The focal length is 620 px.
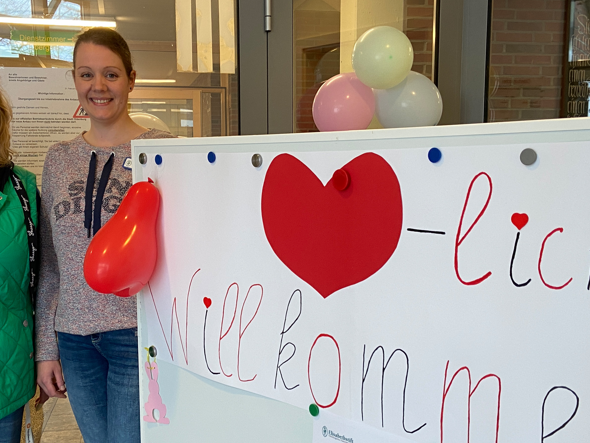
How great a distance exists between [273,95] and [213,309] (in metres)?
1.20

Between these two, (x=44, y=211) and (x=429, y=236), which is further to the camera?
(x=44, y=211)

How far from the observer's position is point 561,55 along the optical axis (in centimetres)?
230

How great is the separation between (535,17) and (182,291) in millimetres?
1772

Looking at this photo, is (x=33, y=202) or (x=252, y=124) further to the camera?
(x=252, y=124)

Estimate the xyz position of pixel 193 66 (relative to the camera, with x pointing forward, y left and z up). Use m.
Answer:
(2.14, 0.35, 0.53)

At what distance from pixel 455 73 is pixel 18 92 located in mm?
1516

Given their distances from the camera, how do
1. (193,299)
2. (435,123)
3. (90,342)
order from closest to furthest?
(193,299) → (90,342) → (435,123)

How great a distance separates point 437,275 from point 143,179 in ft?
2.22

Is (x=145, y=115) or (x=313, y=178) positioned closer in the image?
(x=313, y=178)

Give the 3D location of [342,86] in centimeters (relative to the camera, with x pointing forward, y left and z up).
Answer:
(151, -11, 32)

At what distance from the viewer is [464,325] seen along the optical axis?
791mm

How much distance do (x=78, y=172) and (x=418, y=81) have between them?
0.85 m

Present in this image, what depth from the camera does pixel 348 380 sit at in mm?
922

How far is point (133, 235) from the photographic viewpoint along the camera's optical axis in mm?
1154

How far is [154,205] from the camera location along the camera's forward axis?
1.20 meters

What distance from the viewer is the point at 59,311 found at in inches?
58.1

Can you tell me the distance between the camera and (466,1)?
88.6 inches

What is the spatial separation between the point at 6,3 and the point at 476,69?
161cm

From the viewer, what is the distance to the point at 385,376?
2.87ft

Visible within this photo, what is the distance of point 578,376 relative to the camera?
2.31ft

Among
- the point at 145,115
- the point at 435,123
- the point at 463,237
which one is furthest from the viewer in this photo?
the point at 145,115

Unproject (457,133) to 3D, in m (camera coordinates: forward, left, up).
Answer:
(0.79, -0.20, 0.11)
